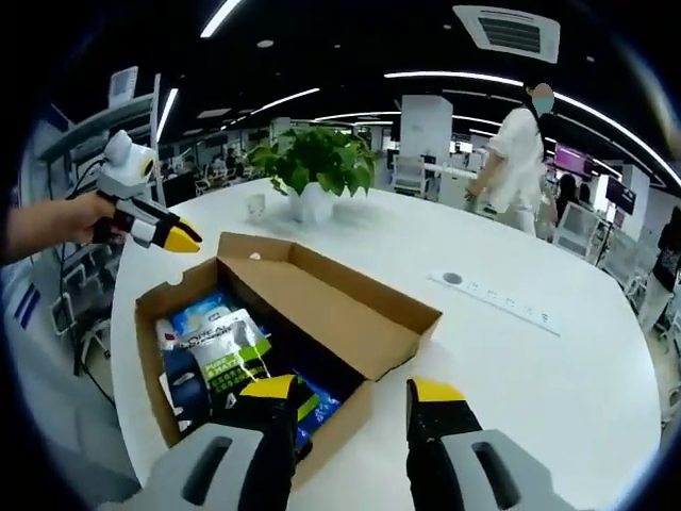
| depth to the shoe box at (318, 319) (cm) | 22 |
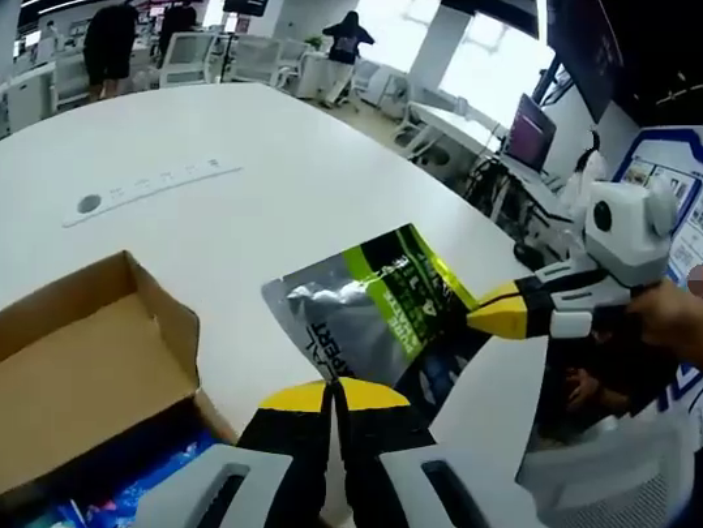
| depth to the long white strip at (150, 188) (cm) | 30 |
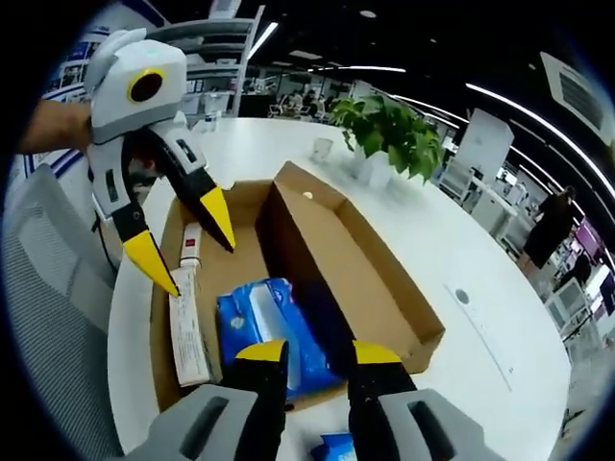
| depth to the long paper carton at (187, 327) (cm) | 14 |
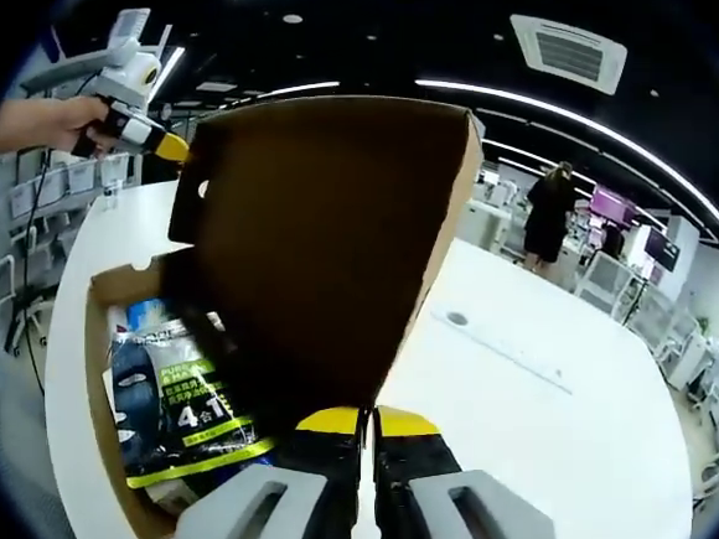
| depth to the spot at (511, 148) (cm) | 498 |
